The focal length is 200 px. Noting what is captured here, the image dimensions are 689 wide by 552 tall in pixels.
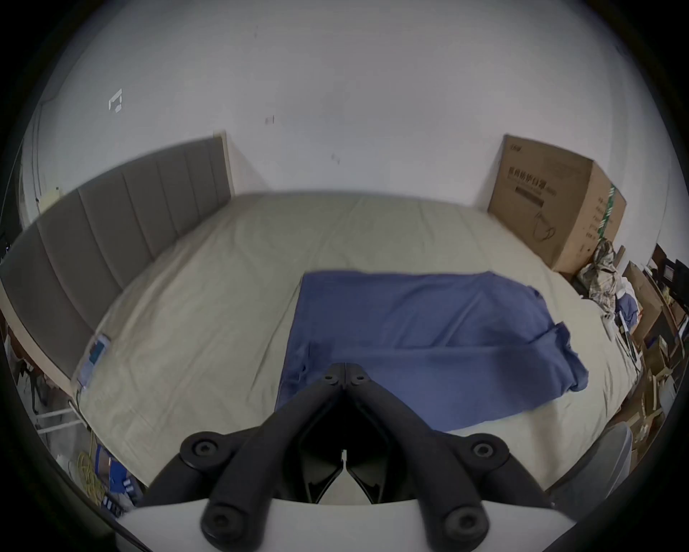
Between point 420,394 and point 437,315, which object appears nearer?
point 420,394

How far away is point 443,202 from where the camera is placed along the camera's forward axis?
0.96m

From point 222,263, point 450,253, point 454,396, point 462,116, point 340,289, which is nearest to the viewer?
point 454,396

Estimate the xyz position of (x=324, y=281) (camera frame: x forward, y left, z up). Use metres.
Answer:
(0.429, 0.043, -0.009)

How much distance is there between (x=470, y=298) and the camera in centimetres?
40.2

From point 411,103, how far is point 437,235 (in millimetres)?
679

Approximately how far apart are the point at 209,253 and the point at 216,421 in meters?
0.46

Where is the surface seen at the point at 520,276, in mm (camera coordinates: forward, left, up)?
(481, -550, 0)

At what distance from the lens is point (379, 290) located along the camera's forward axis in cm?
41.2

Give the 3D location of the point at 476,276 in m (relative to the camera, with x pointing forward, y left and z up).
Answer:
(0.465, -0.346, 0.001)

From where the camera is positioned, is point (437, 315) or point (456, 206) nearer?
point (437, 315)

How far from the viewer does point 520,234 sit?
736mm

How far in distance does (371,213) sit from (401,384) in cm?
62.4

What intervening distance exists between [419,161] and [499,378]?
99.2cm

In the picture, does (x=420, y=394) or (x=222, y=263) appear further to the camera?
(x=222, y=263)

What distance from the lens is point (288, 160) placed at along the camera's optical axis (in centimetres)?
90.4

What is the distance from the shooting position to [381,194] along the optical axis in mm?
972

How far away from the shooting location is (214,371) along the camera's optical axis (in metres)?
0.26

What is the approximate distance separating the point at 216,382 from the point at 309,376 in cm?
14.7

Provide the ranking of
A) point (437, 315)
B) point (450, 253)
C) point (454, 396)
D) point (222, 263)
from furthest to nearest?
1. point (450, 253)
2. point (222, 263)
3. point (437, 315)
4. point (454, 396)

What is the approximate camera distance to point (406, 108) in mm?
717

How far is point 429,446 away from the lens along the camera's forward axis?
0.145 feet

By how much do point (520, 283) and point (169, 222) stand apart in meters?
1.18
